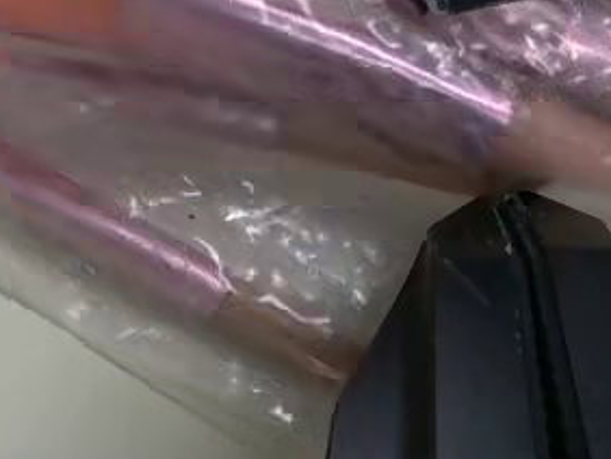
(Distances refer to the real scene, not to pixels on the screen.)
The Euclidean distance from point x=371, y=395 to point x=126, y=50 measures 0.04 m.
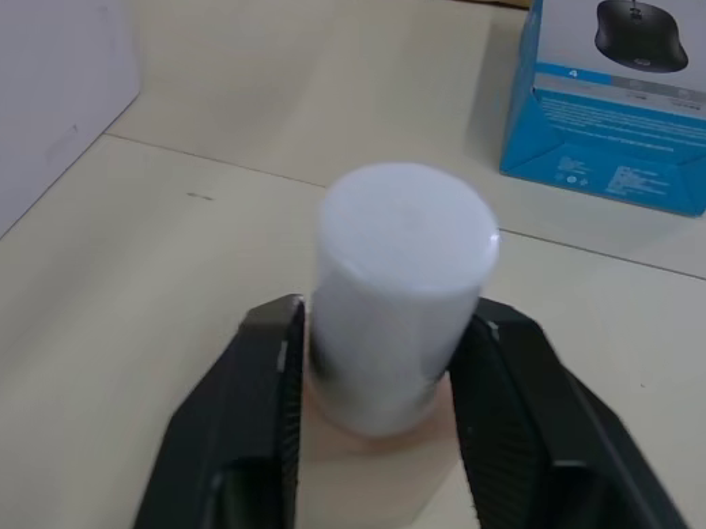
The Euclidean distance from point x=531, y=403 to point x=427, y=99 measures 0.22 m.
